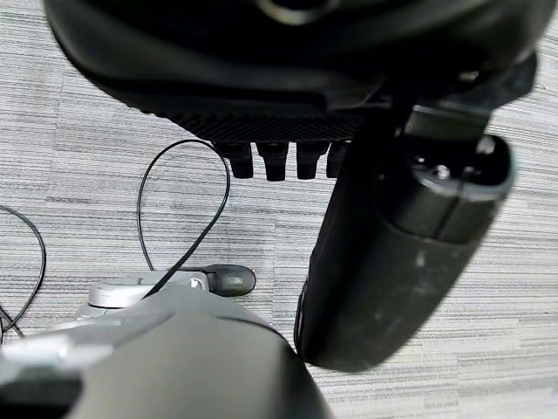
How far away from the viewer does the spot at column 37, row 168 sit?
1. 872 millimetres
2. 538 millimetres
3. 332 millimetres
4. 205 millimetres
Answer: 2
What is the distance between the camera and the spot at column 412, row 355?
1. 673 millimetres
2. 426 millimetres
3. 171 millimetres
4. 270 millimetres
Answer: 1
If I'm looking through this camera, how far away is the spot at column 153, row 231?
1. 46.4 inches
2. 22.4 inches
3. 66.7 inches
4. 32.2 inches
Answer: 2
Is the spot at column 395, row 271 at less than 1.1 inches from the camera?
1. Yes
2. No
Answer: 2
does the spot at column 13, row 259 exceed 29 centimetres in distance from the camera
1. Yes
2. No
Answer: 1
